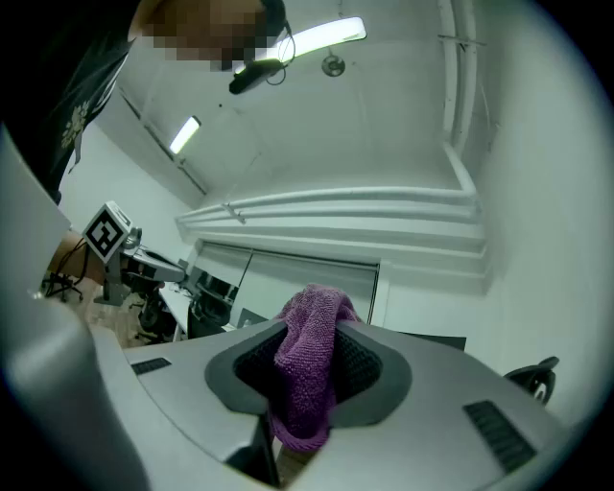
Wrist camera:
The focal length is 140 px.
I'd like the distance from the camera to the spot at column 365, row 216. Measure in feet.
3.7 feet
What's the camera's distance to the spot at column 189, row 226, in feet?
9.4 feet
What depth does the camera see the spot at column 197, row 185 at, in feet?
9.9 feet
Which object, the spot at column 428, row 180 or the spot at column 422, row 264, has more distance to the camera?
The spot at column 428, row 180
